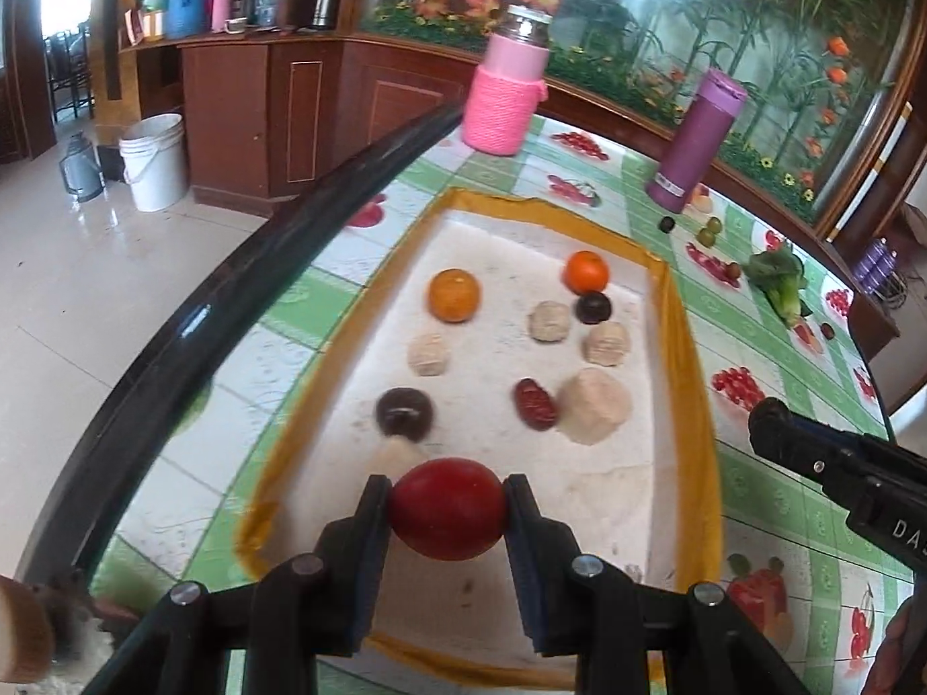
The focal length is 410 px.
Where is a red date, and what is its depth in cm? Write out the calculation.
Position in the image: (534, 403)
Edges: (515, 384), (551, 427)
Apparent size = √((551 - 515)² + (427 - 384)²) = 56 px
True size ≈ 3.0 cm
Depth = focal length · true size / apparent size = 410 · 3.0 / 56 = 22.0 cm
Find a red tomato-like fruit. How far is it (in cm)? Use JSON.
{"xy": [447, 509], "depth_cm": 10.0}
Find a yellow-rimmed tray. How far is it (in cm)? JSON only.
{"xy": [696, 387], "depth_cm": 20.6}
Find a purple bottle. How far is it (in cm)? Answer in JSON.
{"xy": [696, 141], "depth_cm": 39.3}
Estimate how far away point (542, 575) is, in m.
0.074
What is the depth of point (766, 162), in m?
0.941
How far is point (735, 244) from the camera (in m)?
0.491
